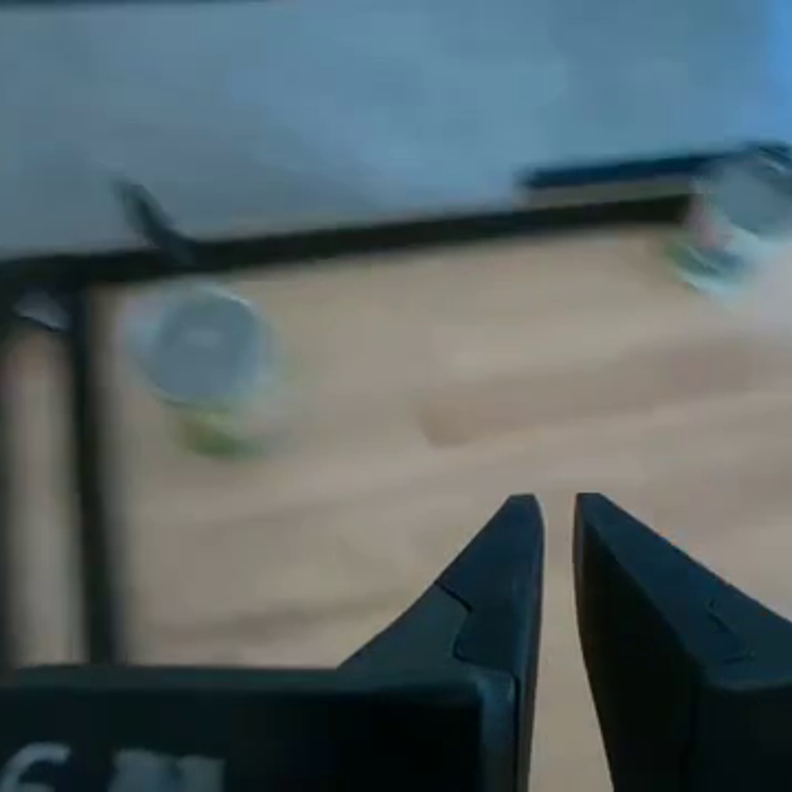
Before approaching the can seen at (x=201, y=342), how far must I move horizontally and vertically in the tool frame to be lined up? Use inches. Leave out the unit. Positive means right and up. (-6.0, -1.5)
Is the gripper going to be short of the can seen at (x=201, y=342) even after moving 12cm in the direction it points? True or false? True
